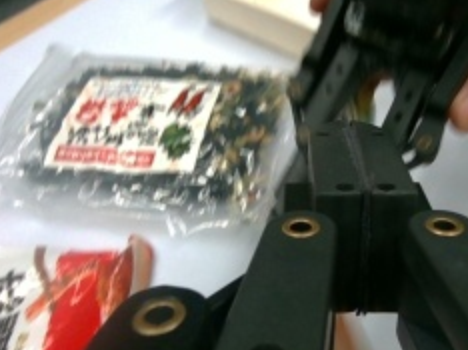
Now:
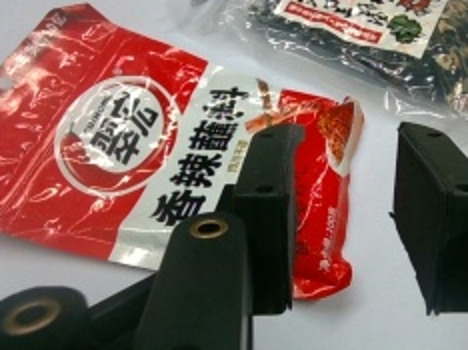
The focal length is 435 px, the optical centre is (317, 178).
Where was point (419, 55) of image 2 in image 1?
[190, 167]
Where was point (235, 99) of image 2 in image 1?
[12, 285]
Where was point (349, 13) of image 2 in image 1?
[120, 139]
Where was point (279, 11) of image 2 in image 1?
[48, 161]
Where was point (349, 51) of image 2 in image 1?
[122, 185]
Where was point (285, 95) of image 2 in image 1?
[61, 262]
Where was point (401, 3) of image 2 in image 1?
[172, 107]
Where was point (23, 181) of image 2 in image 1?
out of view
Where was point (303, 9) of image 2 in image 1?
[72, 151]
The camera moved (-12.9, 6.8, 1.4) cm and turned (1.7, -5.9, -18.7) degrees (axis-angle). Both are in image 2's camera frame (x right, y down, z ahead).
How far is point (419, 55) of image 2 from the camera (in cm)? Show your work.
In image 1: (190, 167)
Lens distortion: small
Corrected for the turn = (190, 167) rotated by (-1.7, 5.9, 18.7) degrees = (245, 148)
Disparity in x = 245 - 419 = -174 px
Pixels from centre = 245 - 317 = -72 px
Depth = (focal length * move right - pixels from centre * move ahead) / disparity = (435 * (-12.9) - (-72) * 1.4) / (-174) = (-5611.5 - (-100.8)) / (-174) = -5510.7 / (-174) = 31.7 cm
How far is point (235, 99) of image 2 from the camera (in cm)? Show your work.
In image 1: (12, 285)
Lens distortion: small
Corrected for the turn = (12, 285) rotated by (-1.7, 5.9, 18.7) degrees = (54, 201)
Disparity in x = 54 - 235 = -181 px
Pixels from centre = 54 - 317 = -263 px
Depth = (focal length * move right - pixels from centre * move ahead) / disparity = (435 * (-12.9) - (-263) * 1.4) / (-181) = (-5611.5 - (-368.2)) / (-181) = -5243.3 / (-181) = 29.0 cm
